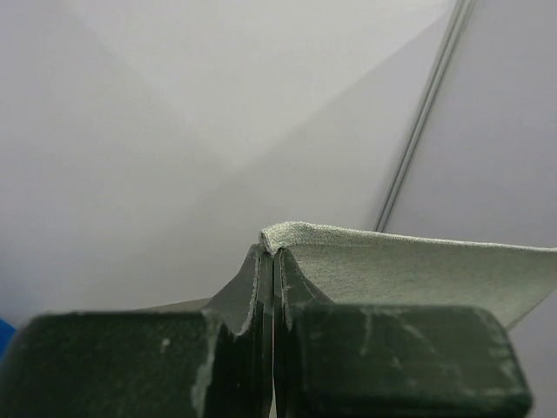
Which of the point at x=48, y=136 and the point at x=369, y=126 is at the front, depth-wise?
Answer: the point at x=48, y=136
what depth is the point at x=97, y=178 at
(Unit: centimeters)
Answer: 69 cm
I need to know which of the point at x=287, y=118 and the point at x=97, y=95 is farther from the camera.
Answer: the point at x=287, y=118
Estimate depth: the point at x=421, y=30. (Unit: centimeters)
Answer: 89 cm
Please compute the straight-line distance between the point at x=48, y=136 and the point at x=97, y=95. (Unit: centimeters)
Answer: 12 cm
Looking at this photo, what's the depth of the point at x=349, y=260, in centimeters?
Answer: 16 cm
